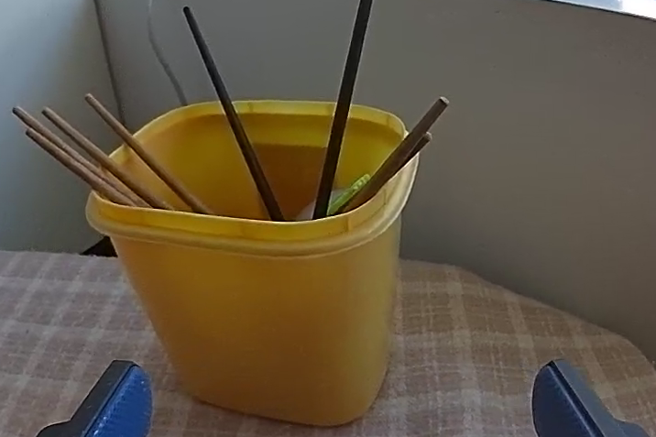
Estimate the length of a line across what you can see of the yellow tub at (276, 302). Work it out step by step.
Actual size ≈ 16.9 cm
Edge pixels: (219, 407), (264, 101)
Apparent size = sqrt((264 - 219)^2 + (407 - 101)^2) = 309 px
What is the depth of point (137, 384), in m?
0.098
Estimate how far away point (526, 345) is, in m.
0.327
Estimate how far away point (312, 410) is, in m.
0.276
